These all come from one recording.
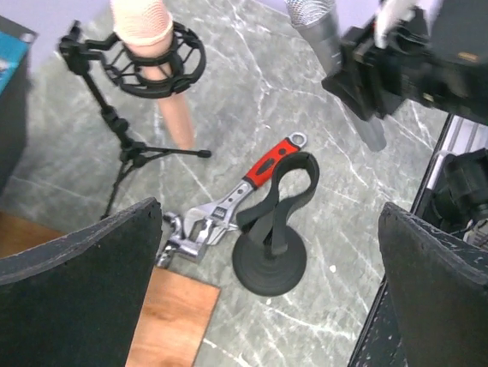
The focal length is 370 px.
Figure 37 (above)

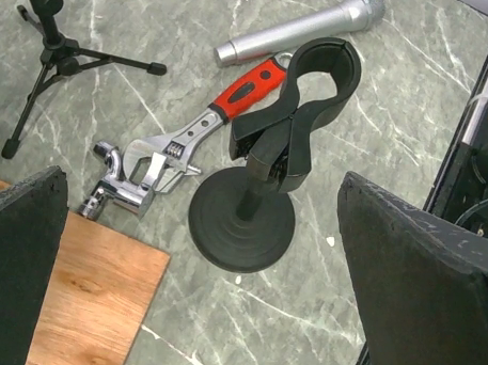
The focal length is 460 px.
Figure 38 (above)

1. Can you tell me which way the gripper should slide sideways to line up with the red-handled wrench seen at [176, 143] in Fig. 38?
left
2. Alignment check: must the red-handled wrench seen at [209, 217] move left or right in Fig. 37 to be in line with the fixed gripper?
right
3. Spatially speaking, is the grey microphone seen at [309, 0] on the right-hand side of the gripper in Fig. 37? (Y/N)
Y
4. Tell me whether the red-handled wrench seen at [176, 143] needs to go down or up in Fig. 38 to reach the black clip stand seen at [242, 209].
down
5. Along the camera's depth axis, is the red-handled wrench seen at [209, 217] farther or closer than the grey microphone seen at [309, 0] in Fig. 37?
farther
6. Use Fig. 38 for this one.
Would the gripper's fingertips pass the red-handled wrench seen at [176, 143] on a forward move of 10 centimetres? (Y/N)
N
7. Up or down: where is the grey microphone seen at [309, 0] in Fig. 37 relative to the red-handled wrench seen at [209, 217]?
up
